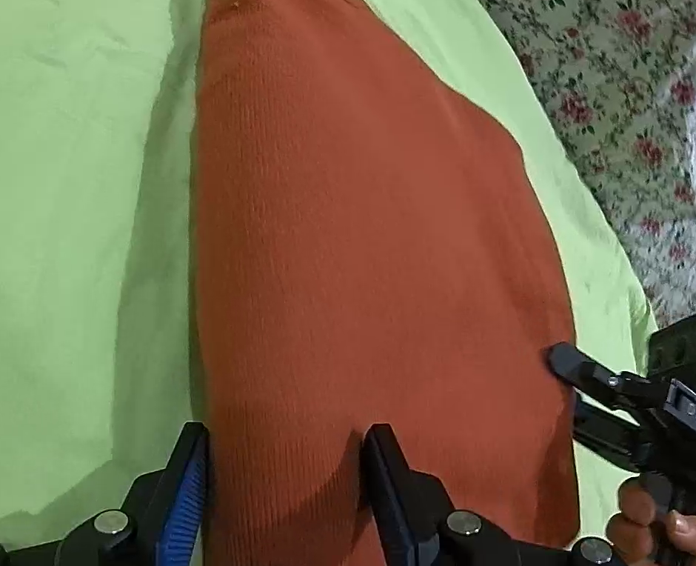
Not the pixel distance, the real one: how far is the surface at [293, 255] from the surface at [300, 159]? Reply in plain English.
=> roughly 3.3 centimeters
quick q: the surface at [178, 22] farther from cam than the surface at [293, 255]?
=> Yes
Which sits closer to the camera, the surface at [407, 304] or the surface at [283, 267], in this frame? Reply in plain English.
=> The surface at [283, 267], by the look of it.
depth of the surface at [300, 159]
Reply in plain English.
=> That's 13.7 centimeters.
